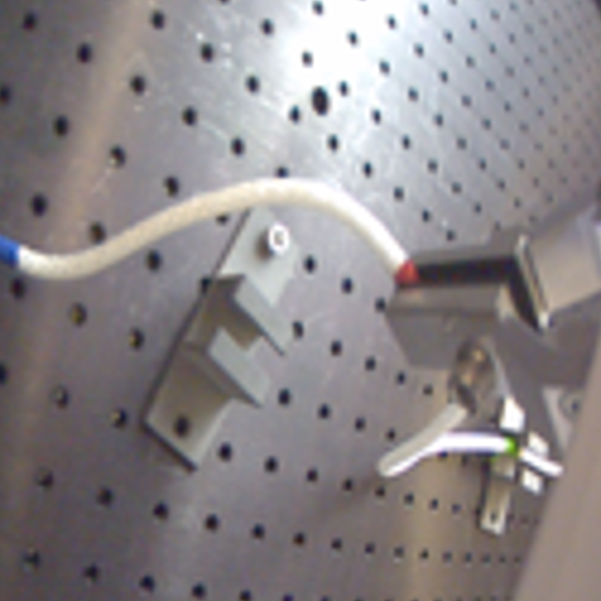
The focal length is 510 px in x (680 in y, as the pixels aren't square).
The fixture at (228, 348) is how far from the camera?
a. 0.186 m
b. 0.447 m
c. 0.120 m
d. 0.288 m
a.
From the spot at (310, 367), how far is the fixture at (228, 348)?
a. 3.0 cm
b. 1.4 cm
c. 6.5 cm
c.
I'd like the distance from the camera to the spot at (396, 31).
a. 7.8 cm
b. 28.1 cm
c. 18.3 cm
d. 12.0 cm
b.
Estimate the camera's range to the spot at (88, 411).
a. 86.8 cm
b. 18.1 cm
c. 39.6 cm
b.
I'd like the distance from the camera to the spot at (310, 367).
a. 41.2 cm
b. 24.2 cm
b.
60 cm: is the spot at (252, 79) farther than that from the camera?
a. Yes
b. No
b.
